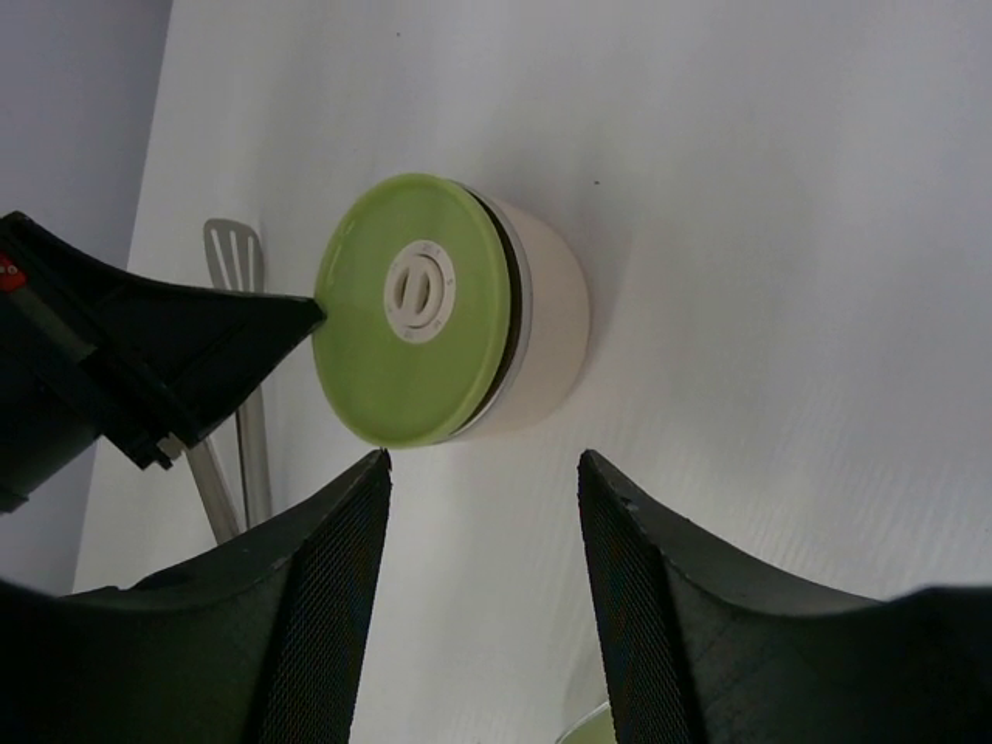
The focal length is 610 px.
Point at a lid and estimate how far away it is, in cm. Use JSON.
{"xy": [414, 278], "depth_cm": 26.5}
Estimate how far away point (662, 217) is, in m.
0.268
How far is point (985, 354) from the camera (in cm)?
20.4
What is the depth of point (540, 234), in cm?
26.8
